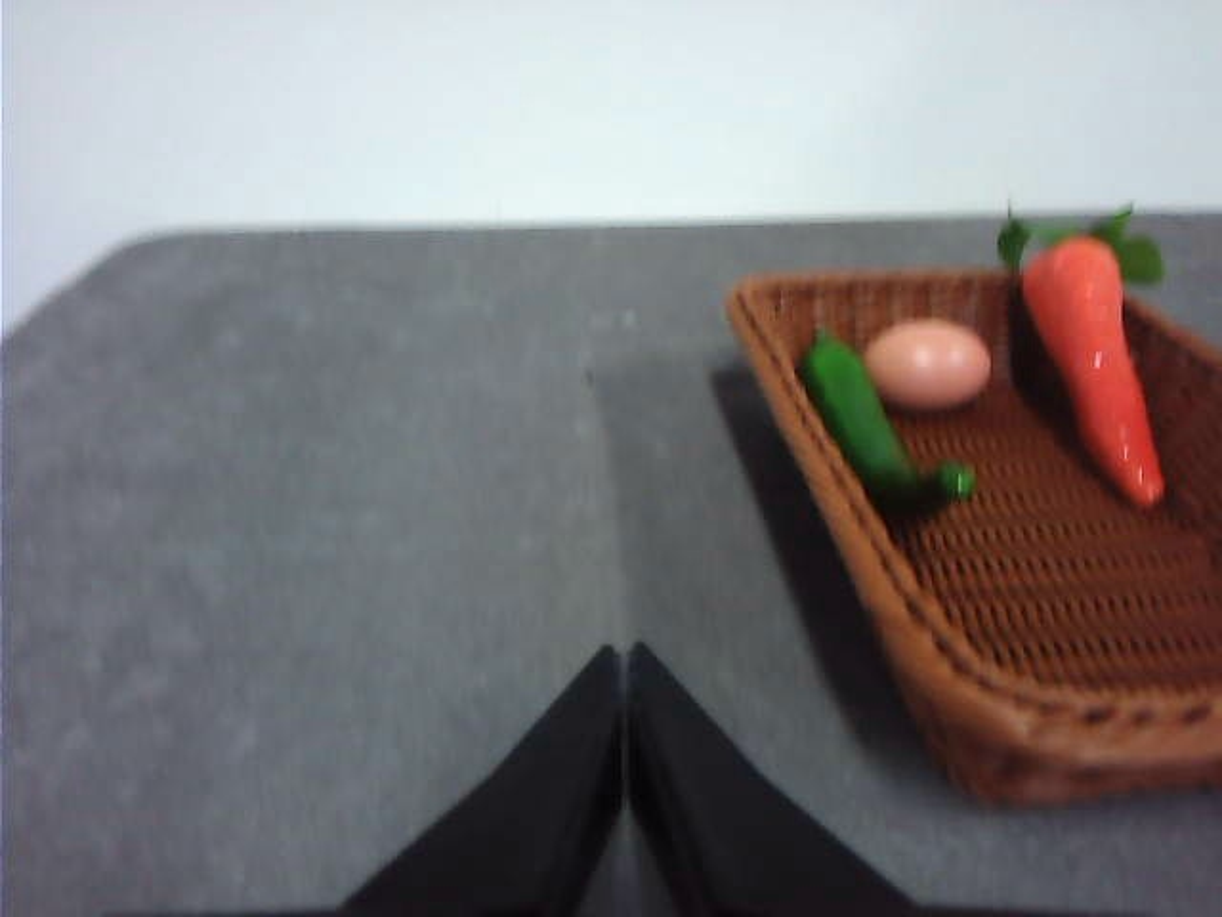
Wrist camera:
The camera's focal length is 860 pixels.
Because of the green pepper at (837, 383), which side of the frame is the safe lane, left or right?
A: left
B: right
A: left
Which side of the frame, right or left, is free of the peach-brown egg at (927, 363)?
A: right
B: left
B: left
